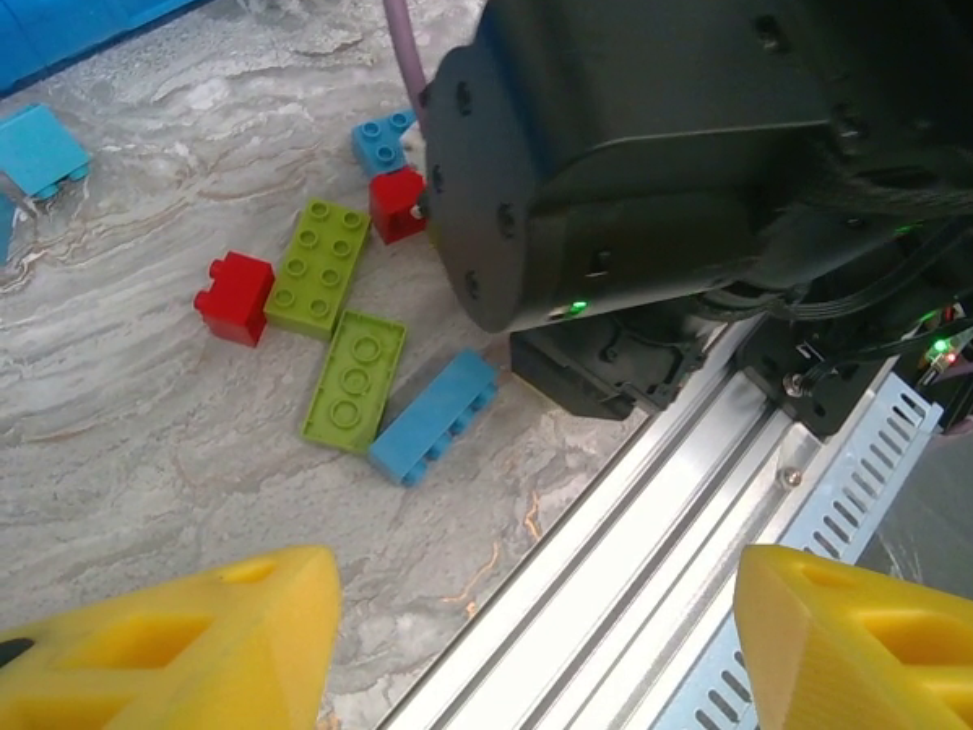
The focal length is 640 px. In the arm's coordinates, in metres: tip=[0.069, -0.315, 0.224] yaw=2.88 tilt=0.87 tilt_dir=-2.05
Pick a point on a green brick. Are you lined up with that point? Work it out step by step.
Green brick: at (315, 270)
Spot straight below the gripper: (419, 595)
Error right in the picture ≈ -0.061 m
Error up in the picture ≈ 0.141 m
Picture right, in the arm's axes = (cos(yaw), sin(yaw)) = (cos(2.88), sin(2.88)) = (-0.966, 0.259)
Picture up, in the arm's axes = (-sin(yaw), cos(yaw)) = (-0.259, -0.966)
Move = error right × picture right + error up × picture up = -0.061 × (-0.966, 0.259) + 0.141 × (-0.259, -0.966) = (0.022, -0.152) m
New position = tip + move = (0.069, -0.315) + (0.022, -0.152) = (0.091, -0.467) m
Length of the move = √(0.022² + (-0.152)²) = 0.154 m
Lined up (within 0.02 m)? 0.154 ≥ 0.02, so no
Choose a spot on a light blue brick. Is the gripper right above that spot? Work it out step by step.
Light blue brick: at (442, 412)
Spot straight below the gripper: (419, 595)
Error right in the picture ≈ 0.002 m
Error up in the picture ≈ 0.074 m
Picture right, in the arm's axes = (cos(yaw), sin(yaw)) = (cos(2.88), sin(2.88)) = (-0.966, 0.259)
Picture up, in the arm's axes = (-sin(yaw), cos(yaw)) = (-0.259, -0.966)
Move = error right × picture right + error up × picture up = 0.002 × (-0.966, 0.259) + 0.074 × (-0.259, -0.966) = (-0.021, -0.071) m
New position = tip + move = (0.069, -0.315) + (-0.021, -0.071) = (0.048, -0.386) m
Length of the move = √((-0.021)² + (-0.071)²) = 0.074 m
Lined up (within 0.02 m)? 0.074 ≥ 0.02, so no
